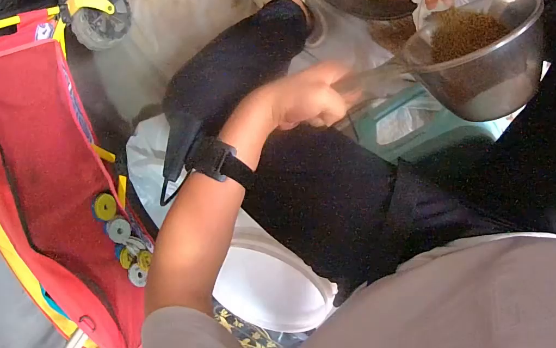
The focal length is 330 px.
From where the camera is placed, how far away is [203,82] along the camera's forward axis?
365mm

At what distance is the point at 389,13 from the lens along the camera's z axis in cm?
62.9

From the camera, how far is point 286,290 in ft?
2.868

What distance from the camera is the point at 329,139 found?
44.3cm

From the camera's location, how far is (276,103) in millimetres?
320

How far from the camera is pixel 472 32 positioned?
324 millimetres

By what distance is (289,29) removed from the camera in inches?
21.88

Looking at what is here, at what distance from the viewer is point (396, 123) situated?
77.7cm

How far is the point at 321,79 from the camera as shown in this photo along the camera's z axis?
0.332m
